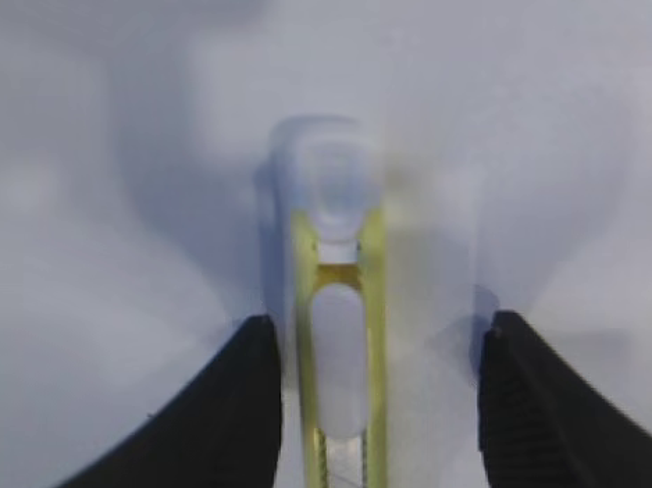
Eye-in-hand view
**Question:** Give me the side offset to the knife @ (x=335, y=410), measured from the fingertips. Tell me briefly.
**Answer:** It's 0.7 cm left.

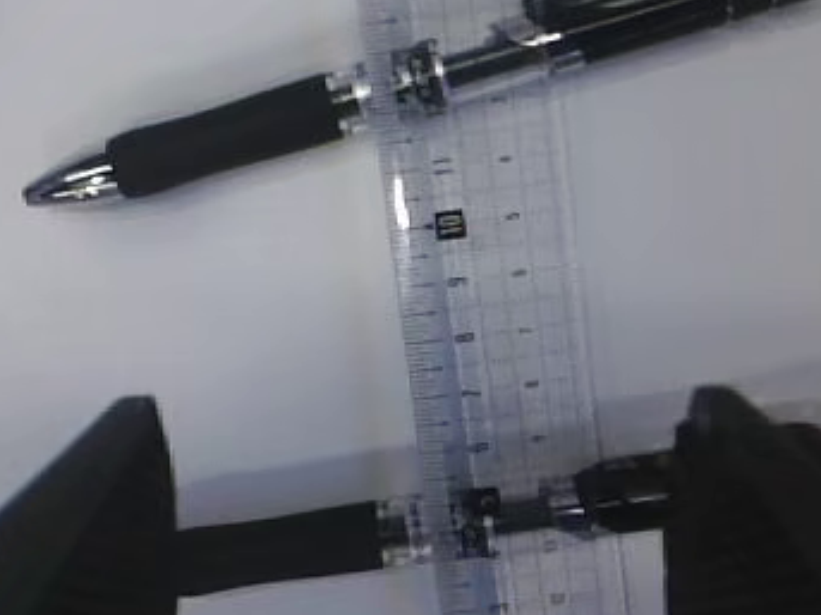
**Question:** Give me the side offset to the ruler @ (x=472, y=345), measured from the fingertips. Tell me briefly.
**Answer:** It's 1.1 cm right.

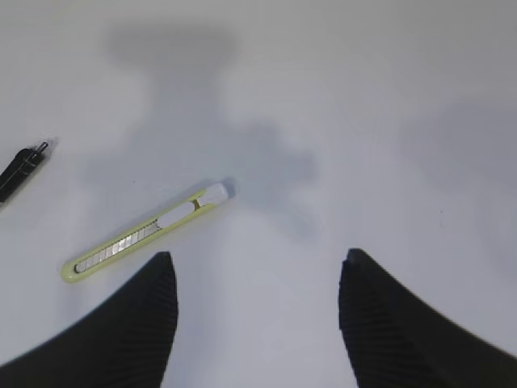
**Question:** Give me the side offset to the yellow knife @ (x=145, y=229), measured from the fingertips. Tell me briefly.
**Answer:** It's 7.5 cm left.

